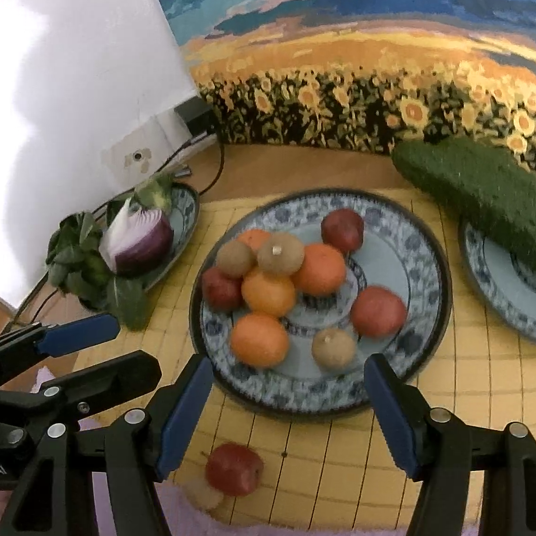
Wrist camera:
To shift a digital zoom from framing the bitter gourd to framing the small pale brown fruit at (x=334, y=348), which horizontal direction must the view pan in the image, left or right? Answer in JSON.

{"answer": "left"}

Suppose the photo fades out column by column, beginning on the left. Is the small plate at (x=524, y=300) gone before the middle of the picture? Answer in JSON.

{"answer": "no"}

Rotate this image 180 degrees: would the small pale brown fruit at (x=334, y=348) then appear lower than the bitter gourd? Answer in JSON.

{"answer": "no"}

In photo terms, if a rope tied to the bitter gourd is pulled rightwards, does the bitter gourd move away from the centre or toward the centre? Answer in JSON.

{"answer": "away from the centre"}

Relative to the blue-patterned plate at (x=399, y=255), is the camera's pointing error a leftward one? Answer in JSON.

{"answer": "yes"}

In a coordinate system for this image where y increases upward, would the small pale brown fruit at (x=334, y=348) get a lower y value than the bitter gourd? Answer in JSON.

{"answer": "yes"}

